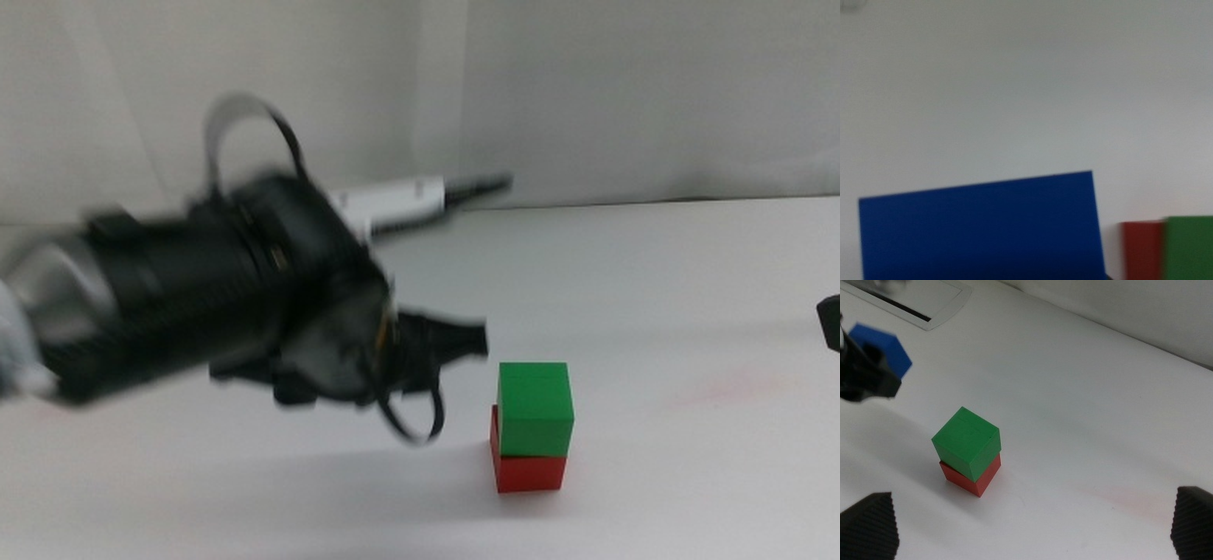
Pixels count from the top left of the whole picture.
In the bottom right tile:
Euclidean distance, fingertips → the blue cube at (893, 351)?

28.5 centimeters

